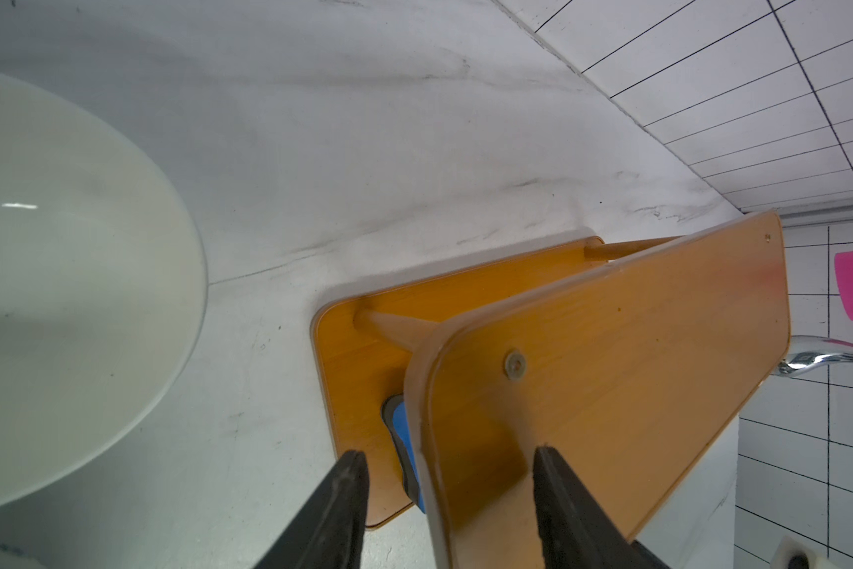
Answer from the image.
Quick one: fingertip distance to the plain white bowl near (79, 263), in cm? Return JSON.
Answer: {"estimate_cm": 17.6}
